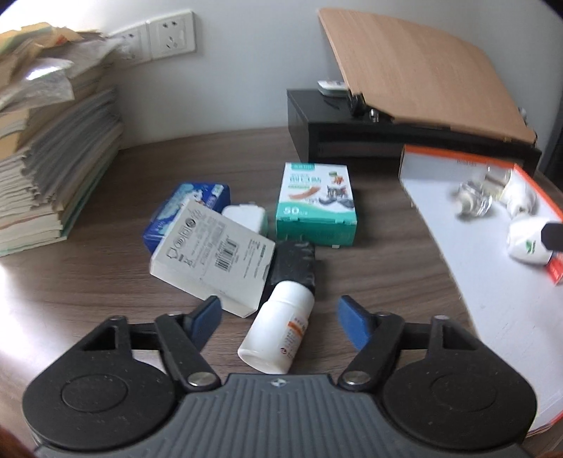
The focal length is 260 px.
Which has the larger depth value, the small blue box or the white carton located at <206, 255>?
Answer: The small blue box.
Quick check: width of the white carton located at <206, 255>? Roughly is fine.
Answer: 8 centimeters.
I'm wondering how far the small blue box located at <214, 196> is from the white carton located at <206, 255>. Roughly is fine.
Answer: 9 centimeters.
